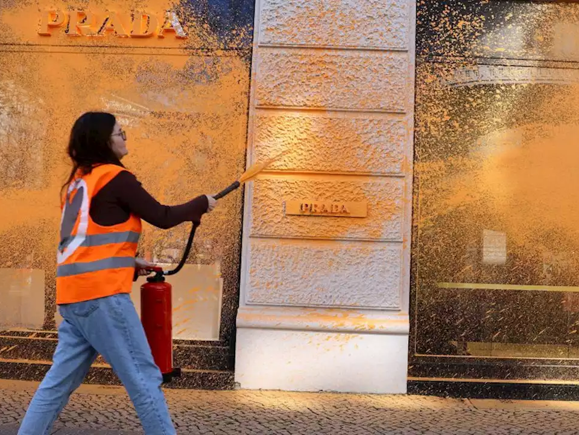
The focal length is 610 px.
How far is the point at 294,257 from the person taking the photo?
4.61m

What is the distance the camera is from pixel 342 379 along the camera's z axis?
4.53 metres

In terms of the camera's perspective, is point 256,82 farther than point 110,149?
Yes

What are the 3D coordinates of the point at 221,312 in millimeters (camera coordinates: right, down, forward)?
(-535, 748, 4768)

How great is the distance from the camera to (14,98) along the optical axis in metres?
4.90

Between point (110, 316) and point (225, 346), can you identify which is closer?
point (110, 316)

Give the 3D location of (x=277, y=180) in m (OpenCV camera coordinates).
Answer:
(-0.10, -0.28, 4.66)

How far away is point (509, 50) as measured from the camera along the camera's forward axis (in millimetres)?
5029

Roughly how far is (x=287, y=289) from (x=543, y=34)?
293 centimetres

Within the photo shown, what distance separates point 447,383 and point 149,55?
3485mm

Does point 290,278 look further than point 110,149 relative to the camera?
Yes

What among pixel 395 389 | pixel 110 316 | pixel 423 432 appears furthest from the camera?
pixel 395 389

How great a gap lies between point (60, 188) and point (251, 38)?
1.99 metres

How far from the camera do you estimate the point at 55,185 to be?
4.87 m

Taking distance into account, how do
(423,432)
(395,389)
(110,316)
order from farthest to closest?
1. (395,389)
2. (423,432)
3. (110,316)

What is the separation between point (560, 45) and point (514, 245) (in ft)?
5.47

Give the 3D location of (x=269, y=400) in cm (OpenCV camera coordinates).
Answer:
(-14, 128, 426)

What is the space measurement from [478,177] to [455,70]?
0.88m

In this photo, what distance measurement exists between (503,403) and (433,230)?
4.49ft

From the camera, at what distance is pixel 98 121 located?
257 cm

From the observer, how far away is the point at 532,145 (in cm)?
499

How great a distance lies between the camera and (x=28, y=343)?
473cm

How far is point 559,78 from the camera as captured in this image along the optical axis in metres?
5.03
